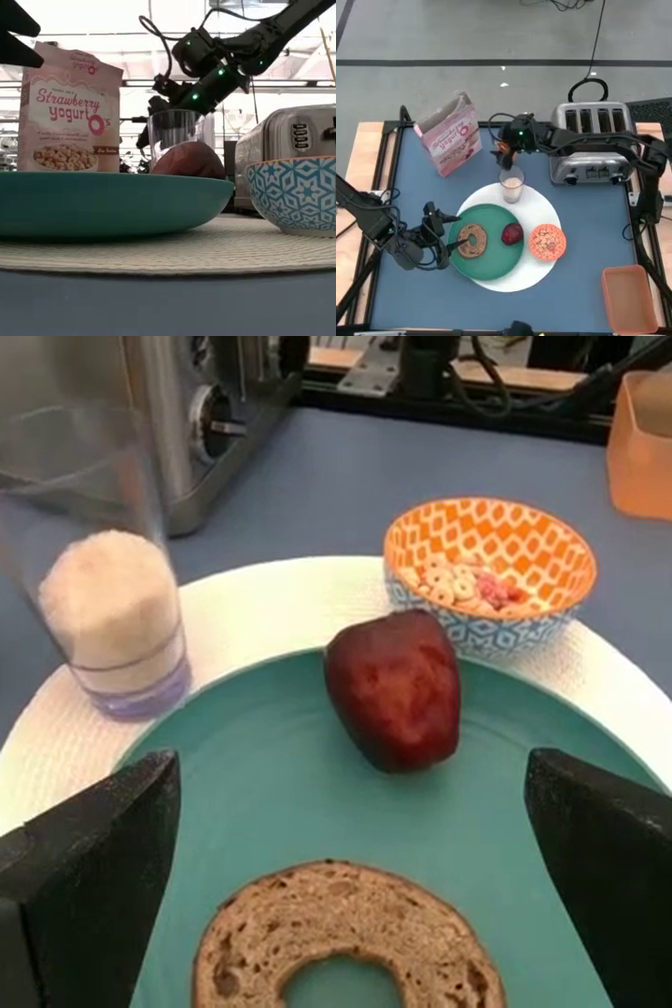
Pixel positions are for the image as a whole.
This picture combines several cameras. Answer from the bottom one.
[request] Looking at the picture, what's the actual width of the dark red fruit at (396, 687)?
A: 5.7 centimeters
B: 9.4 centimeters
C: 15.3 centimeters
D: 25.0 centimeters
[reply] A: 5.7 centimeters
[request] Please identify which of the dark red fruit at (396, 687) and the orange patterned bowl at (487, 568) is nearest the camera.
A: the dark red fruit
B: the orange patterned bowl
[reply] A: the dark red fruit
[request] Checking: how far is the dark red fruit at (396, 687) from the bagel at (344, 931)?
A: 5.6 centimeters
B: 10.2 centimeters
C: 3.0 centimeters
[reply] B: 10.2 centimeters
